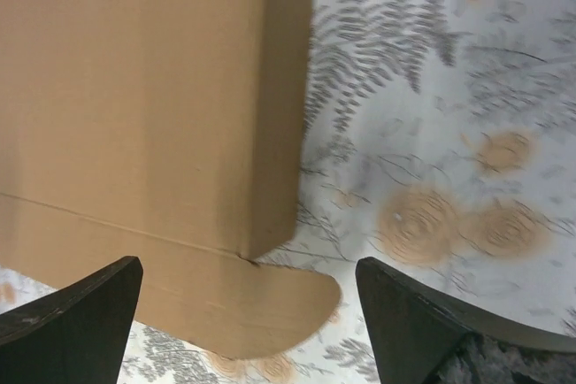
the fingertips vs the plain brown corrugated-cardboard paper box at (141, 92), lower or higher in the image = lower
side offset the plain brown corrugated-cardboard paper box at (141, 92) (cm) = left by 6
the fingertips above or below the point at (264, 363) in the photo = above
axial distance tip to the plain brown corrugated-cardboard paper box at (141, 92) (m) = 0.11
